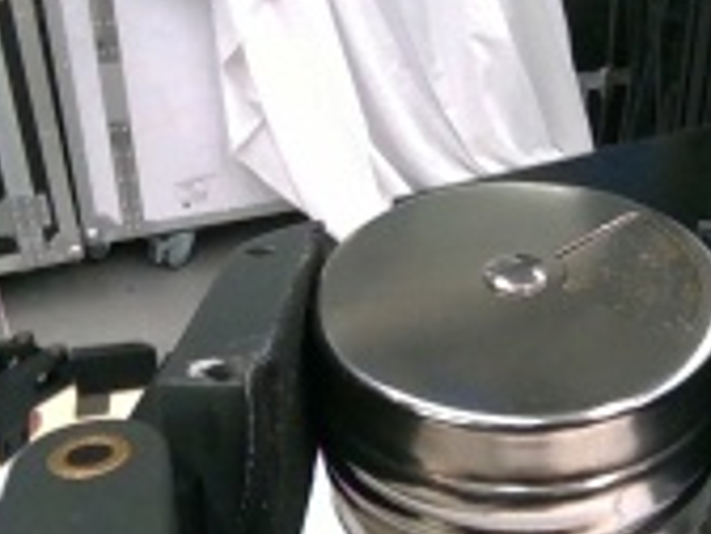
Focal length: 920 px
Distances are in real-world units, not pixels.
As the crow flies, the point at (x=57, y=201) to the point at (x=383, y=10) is 0.7 metres.
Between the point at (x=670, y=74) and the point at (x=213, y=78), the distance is 0.9 metres.
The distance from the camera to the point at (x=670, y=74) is 1.4 metres.
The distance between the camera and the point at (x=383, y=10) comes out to 1.9 metres.
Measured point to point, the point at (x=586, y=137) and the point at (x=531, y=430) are 2.1 metres apart.
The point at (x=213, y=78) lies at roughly 1.8 metres from the camera.
